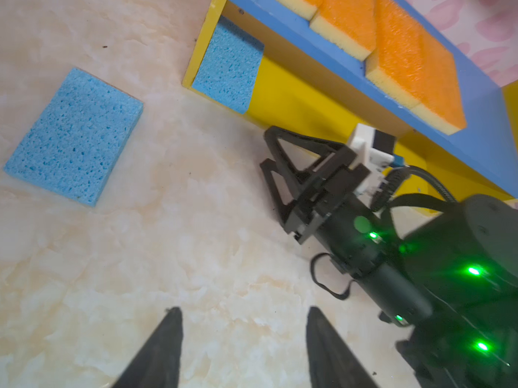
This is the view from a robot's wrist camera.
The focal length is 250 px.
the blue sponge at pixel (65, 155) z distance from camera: 24 centimeters
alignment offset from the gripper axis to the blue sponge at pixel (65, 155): 17 centimeters to the left and 0 centimeters up
